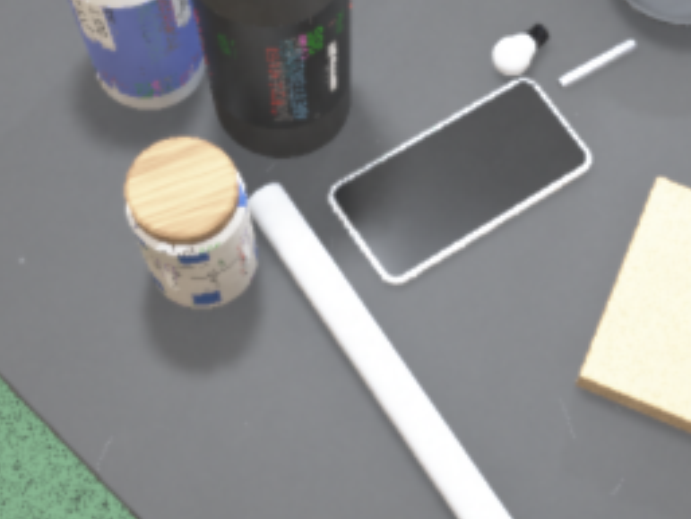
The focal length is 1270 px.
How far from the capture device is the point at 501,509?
0.714 meters

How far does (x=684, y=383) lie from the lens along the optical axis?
74.0 cm

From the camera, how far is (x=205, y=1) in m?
0.677

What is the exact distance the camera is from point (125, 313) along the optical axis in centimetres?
78.2

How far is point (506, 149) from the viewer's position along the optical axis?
812 millimetres

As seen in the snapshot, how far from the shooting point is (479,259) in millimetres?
793

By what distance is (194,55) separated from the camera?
0.812 m
